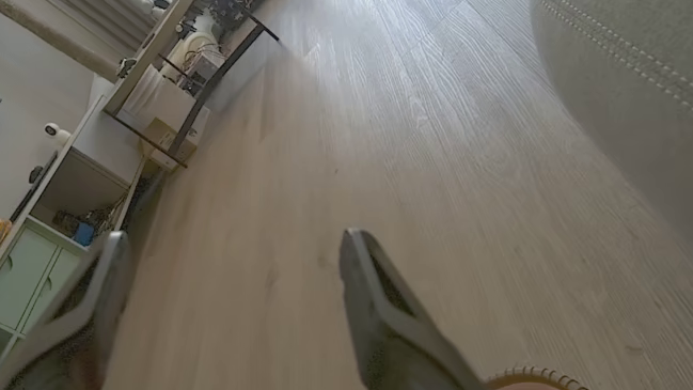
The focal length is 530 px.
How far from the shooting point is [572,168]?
30.46 inches

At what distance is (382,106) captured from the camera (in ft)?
4.191

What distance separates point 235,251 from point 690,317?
109.4cm

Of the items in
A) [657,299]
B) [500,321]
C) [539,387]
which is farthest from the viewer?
[500,321]

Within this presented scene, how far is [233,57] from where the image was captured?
8.126 ft

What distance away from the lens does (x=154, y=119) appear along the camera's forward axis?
7.763 ft

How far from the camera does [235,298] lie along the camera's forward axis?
1.314 meters

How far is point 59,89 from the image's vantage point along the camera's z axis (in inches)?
114.86

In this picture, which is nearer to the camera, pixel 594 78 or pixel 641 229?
pixel 594 78

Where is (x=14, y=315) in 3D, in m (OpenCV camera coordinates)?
(-1.051, 0.396, 1.545)

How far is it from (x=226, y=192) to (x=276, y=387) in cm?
93.8

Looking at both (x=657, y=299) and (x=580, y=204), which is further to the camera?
(x=580, y=204)

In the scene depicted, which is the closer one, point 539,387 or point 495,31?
point 539,387

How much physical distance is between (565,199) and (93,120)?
219.5 centimetres

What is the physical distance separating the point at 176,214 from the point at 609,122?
1992mm

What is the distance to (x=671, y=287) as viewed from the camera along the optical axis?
60.4cm

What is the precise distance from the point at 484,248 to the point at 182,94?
6.887 feet

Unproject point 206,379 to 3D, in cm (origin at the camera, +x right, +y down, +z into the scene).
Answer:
(-31.8, 42.4, 120.3)

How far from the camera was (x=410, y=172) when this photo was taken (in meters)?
1.050

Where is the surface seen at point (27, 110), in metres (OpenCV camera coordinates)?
(-1.742, -0.457, 2.623)

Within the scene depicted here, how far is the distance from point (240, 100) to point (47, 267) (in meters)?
1.090

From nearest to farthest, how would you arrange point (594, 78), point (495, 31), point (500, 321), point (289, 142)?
point (594, 78) < point (500, 321) < point (495, 31) < point (289, 142)

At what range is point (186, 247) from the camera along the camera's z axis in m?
1.831
